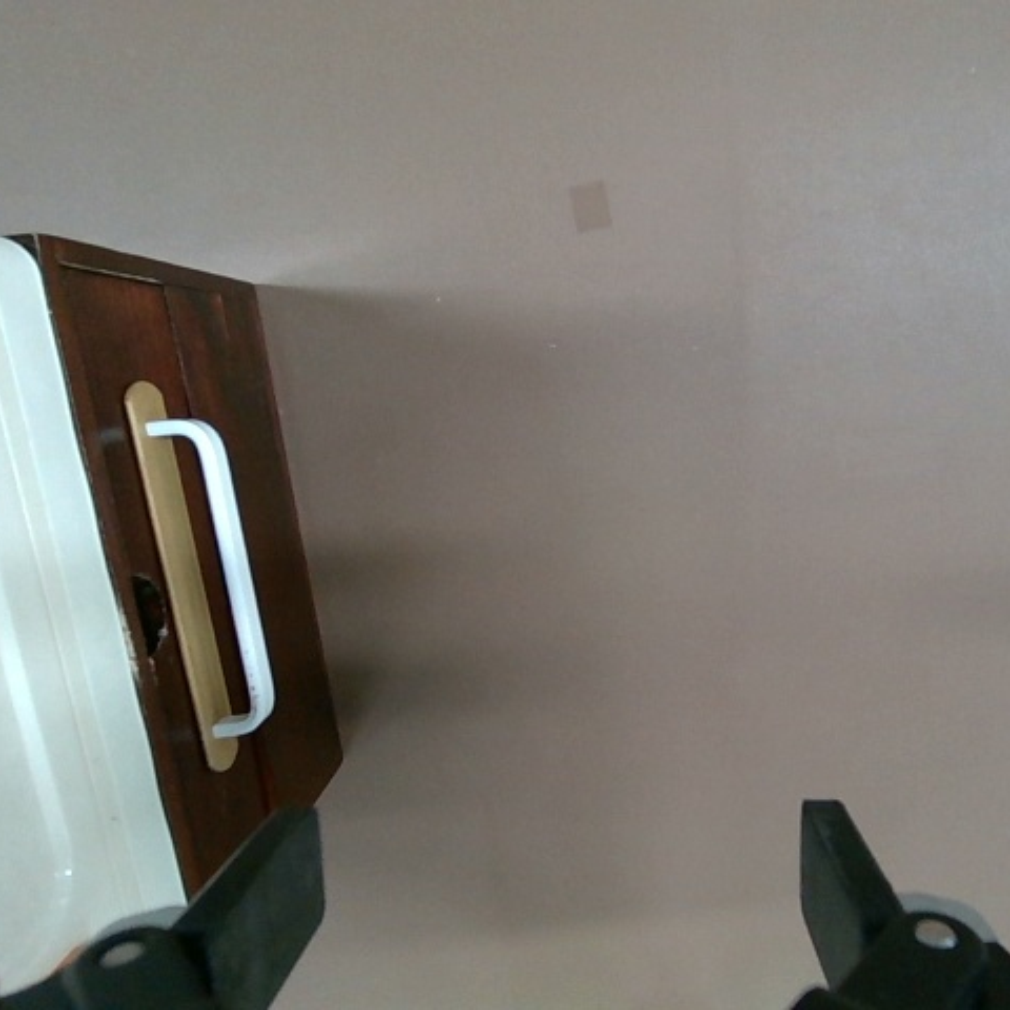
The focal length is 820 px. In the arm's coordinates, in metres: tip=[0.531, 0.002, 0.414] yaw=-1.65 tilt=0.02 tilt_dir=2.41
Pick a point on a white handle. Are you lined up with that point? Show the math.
White handle: pixel (200, 432)
Spot straight below the gripper: (602, 484)
Error right in the image: about -0.198 m
Error up in the image: about 0.050 m
Image right, in the arm's axes = (cos(yaw), sin(yaw)) = (cos(-1.65), sin(-1.65)) = (-0.079, -0.997)
Image up, in the arm's axes = (-sin(yaw), cos(yaw)) = (0.997, -0.079)
Move = error right * image right + error up * image up = -0.198 * (-0.079, -0.997) + 0.050 * (0.997, -0.079) = (0.065, 0.193) m
Target = tip + move = (0.531, 0.002) + (0.065, 0.193) = (0.596, 0.195) m
Length of the move = sqrt(0.065^2 + 0.193^2) = 0.204 m
Lined up (within 0.02 m)? 0.204 >= 0.02, so no
